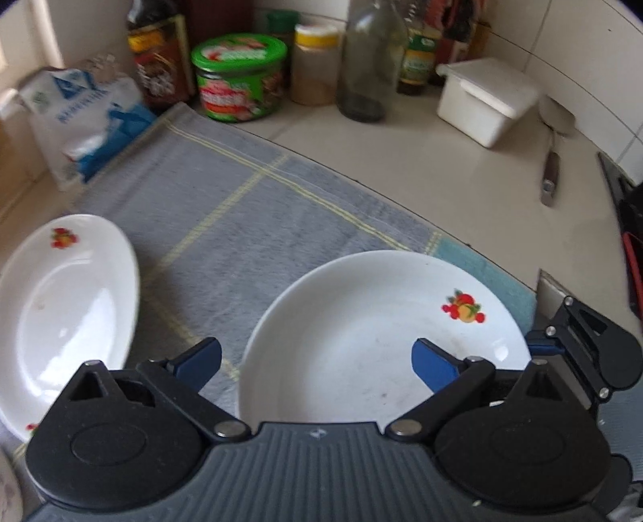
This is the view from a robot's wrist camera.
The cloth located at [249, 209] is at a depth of 24 centimetres.
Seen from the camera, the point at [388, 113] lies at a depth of 32 centimetres.
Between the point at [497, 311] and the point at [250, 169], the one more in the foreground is the point at [497, 311].
